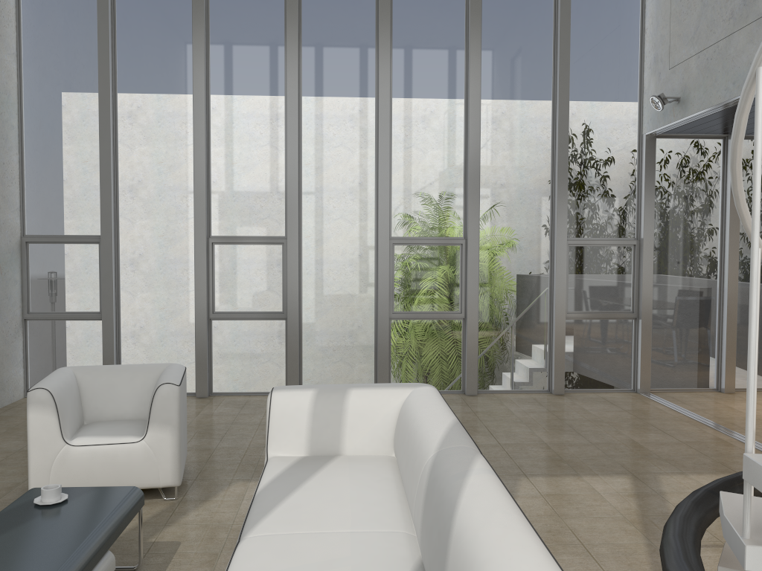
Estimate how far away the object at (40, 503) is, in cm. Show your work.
Opposite edges: (33, 501), (68, 497)
Real span ≈ 15.0 cm
Apparent span = √((68 - 33)² + (501 - 497)²) = 35 px
Focal length ≈ 660 px
Distance = focal length · real span / apparent span = 660 · 15.0 / 35 = 282.9 cm
